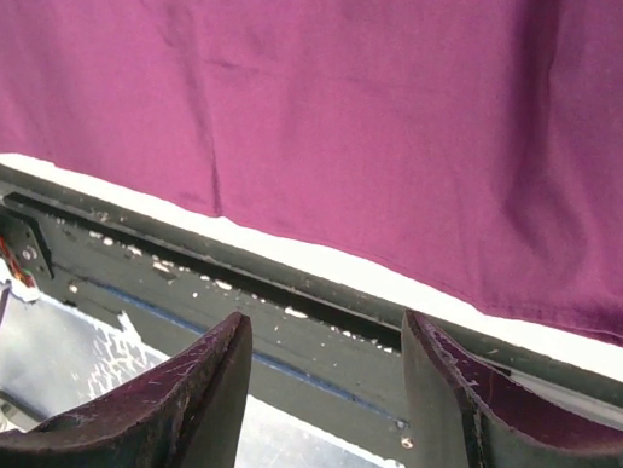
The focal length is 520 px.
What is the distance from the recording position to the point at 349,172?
272mm

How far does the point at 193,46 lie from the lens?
286 mm

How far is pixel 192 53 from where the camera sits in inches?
11.37

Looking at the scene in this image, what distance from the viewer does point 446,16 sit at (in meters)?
0.206

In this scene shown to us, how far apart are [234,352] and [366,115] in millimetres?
158

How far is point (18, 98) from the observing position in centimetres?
40.3

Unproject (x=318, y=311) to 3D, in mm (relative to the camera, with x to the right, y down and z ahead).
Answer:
(5, 53, 355)

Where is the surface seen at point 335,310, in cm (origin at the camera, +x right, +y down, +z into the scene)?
(1.6, 5.1, 34.6)

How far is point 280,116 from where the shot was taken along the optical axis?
27.7 centimetres

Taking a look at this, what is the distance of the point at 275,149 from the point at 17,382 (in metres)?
0.728

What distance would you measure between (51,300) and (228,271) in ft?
0.948

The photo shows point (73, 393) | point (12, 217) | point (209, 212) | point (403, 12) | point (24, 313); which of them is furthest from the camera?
point (73, 393)

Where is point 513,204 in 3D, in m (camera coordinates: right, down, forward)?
(0.089, -0.013, 0.224)

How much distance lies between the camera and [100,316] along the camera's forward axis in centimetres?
52.0

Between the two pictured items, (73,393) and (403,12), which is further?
(73,393)

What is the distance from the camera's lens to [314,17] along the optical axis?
238 mm

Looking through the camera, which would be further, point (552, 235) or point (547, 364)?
point (547, 364)

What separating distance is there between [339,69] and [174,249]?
22.6cm

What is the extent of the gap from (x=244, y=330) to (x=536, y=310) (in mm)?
167

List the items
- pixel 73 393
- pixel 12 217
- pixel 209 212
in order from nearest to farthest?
pixel 209 212, pixel 12 217, pixel 73 393

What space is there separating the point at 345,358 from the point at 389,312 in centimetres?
5.7

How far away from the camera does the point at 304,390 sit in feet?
1.299

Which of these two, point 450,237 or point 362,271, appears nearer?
point 450,237
